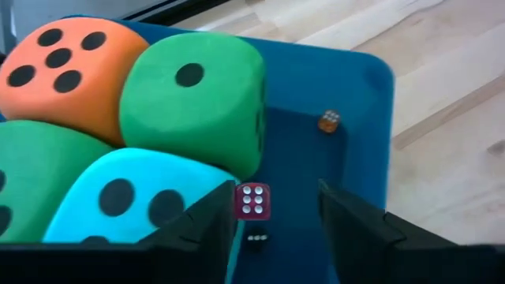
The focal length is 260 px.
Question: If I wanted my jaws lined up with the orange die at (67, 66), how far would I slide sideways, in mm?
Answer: left: 123

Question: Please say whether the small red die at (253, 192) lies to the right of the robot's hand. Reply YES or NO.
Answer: NO

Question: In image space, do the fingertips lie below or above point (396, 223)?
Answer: above

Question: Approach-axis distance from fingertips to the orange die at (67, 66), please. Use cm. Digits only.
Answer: 6.2

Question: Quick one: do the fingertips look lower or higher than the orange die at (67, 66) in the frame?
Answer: lower

